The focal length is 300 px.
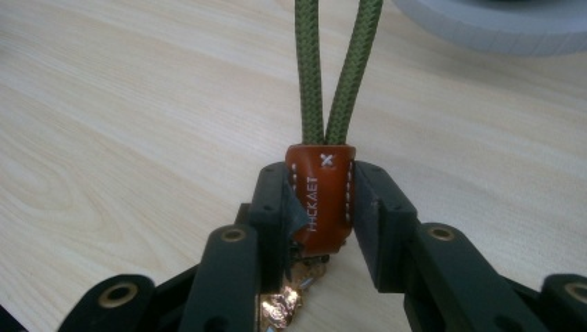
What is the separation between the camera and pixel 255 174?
0.566 feet

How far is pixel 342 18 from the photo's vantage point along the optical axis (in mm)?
199

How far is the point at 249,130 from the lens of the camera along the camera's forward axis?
183mm

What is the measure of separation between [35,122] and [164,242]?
0.14m

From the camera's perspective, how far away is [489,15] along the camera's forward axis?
0.17 meters

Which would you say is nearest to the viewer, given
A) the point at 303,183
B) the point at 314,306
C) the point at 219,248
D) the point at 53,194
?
the point at 219,248

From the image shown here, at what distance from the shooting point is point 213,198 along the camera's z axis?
0.17 metres

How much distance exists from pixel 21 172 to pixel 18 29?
5.56 inches

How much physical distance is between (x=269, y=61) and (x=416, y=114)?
0.322 ft

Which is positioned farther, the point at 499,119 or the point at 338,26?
the point at 338,26

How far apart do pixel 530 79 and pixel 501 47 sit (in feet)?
0.08

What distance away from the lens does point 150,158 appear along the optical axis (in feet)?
0.62

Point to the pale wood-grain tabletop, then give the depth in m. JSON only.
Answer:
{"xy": [103, 103], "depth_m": 0.211}

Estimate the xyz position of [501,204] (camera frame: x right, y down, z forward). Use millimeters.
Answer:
(102, 18, 144)

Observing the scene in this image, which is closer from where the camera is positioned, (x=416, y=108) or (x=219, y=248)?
(x=219, y=248)

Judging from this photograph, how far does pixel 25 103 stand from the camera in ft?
0.74

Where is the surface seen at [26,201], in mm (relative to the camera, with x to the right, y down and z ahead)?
(-173, 22, 194)

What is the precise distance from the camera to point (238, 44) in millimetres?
207
